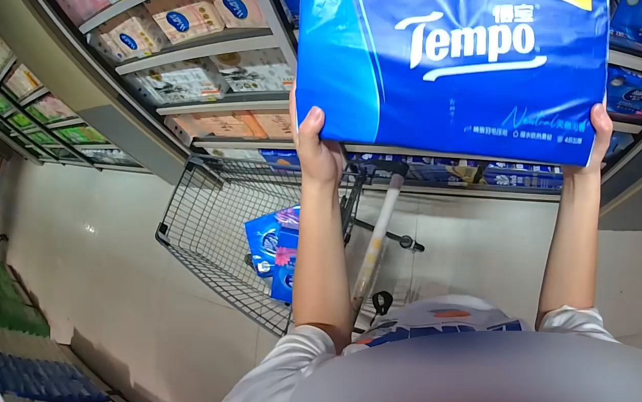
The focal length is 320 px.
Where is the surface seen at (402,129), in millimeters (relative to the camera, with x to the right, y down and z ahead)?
(79, -71, 297)

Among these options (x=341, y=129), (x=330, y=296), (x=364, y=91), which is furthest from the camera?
(x=330, y=296)

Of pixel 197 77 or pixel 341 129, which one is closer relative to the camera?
pixel 341 129

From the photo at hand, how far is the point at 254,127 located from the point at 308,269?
103.8cm

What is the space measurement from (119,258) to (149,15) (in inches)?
63.06

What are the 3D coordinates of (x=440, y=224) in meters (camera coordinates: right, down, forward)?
(0.585, 0.122, 1.476)

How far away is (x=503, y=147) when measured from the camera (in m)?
0.270

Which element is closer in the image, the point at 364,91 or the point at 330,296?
the point at 364,91

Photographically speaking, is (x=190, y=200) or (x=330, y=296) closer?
(x=330, y=296)

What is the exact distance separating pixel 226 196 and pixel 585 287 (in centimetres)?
127.4

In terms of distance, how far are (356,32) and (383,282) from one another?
138.0 centimetres

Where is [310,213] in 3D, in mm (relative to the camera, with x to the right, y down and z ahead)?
(-13, 16, 398)

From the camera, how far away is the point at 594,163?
0.804 ft

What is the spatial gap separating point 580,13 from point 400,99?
21.0 cm

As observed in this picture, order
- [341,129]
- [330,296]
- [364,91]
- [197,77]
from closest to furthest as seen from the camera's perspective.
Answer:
1. [364,91]
2. [341,129]
3. [330,296]
4. [197,77]

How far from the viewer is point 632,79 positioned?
0.498m

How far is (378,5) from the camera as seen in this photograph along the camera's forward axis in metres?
0.256

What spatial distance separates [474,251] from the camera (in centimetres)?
134.4

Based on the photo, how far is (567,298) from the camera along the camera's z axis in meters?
0.327

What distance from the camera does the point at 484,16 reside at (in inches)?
8.79

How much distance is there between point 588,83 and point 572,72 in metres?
0.022

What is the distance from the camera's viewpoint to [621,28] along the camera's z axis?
0.402m

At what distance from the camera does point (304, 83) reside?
1.009ft
